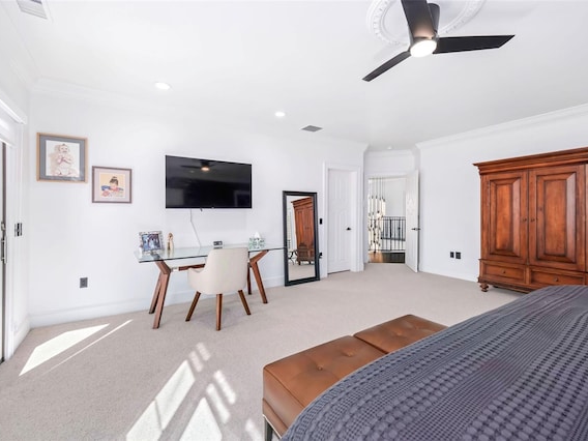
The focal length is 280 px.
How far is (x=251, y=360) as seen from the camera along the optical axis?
215 centimetres

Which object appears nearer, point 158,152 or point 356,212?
point 158,152

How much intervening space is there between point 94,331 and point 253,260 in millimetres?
1711

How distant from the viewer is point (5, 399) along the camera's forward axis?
68.0 inches

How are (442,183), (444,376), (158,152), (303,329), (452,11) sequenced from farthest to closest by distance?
(442,183), (158,152), (303,329), (452,11), (444,376)

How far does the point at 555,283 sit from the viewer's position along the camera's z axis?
10.9 feet

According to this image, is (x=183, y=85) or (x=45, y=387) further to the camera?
(x=183, y=85)

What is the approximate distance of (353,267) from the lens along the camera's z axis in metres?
5.37

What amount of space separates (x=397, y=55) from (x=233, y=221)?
2.78 metres

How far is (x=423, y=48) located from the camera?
69.8 inches

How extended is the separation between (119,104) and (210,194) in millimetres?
1397

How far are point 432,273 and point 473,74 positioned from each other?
140 inches

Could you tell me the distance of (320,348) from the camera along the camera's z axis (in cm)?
145

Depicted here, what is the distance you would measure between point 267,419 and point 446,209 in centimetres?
480

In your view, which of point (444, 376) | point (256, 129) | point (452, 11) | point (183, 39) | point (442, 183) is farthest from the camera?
point (442, 183)

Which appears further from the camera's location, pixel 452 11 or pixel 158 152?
pixel 158 152

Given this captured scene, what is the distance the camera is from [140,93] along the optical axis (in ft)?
10.1

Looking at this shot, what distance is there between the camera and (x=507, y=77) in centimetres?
270

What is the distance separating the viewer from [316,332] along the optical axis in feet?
8.68

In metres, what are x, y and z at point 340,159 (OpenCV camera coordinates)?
(0.85, -1.11, 5.04)

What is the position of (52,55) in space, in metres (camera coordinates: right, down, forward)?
(-2.03, -1.39, 2.37)

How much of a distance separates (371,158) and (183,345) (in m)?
5.14

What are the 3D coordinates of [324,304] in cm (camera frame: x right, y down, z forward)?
(38, 105, 344)
